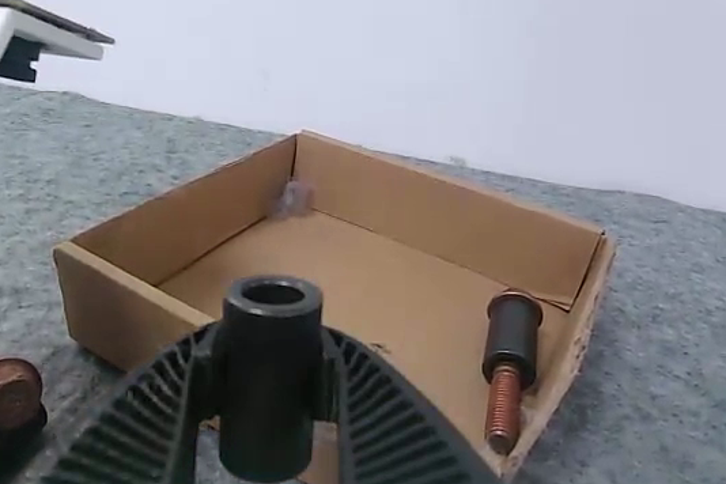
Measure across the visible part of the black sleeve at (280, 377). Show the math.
True size ≈ 2.2 cm
Edge pixels: (211, 383), (327, 374)
Size in the image = √((327 − 211)² + (383 − 374)²) = 116 px
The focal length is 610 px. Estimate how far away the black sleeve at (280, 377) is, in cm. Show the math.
Distance = focal length × true size ÷ size in the image = 610 × 2.2 ÷ 116 = 11.6 cm
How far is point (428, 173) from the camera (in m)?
0.274
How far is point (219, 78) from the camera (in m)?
0.447
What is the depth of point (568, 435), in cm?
20.1
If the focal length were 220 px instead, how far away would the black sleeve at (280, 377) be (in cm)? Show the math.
Distance = focal length × true size ÷ size in the image = 220 × 2.2 ÷ 116 = 4.2 cm
